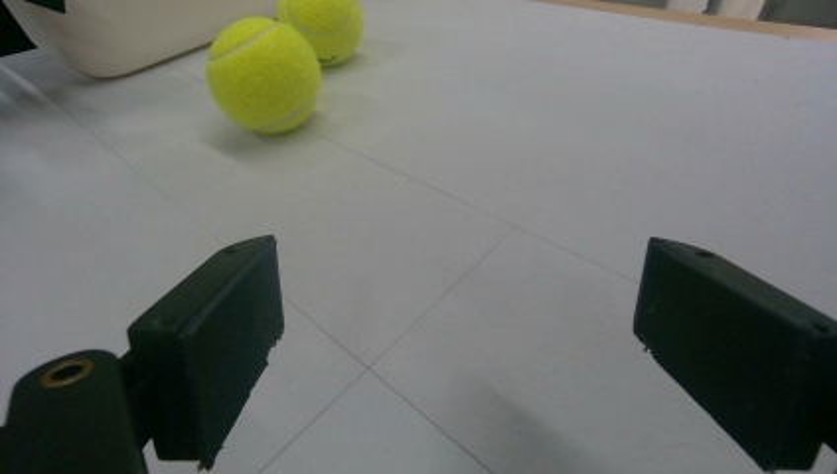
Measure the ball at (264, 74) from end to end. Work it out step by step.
Actual size: about 6.2 cm
Endpoints: (226, 113), (301, 38)
Apparent size = sqrt((301 - 226)^2 + (113 - 38)^2) = 106 px
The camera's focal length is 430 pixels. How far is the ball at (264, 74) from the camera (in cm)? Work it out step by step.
Depth = focal length * actual size / apparent size = 430 * 6.2 / 106 = 25.2 cm
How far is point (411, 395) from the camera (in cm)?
14.2
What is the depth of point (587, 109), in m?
0.269
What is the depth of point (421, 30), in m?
0.398
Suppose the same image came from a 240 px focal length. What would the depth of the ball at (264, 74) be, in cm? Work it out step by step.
Depth = focal length * actual size / apparent size = 240 * 6.2 / 106 = 14.0 cm
